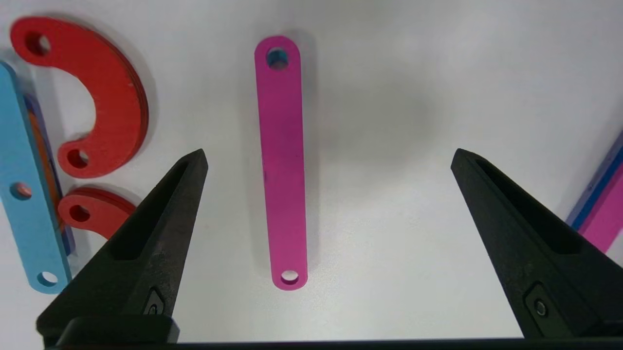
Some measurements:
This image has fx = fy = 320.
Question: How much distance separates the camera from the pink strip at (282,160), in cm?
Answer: 15.1 centimeters.

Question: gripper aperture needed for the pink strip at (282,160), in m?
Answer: 0.020 meters.

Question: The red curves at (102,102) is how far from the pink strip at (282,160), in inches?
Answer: 3.3 inches.

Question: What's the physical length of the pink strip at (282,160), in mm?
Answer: 130 millimeters.

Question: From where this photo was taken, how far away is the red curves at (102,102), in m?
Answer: 0.139 meters.

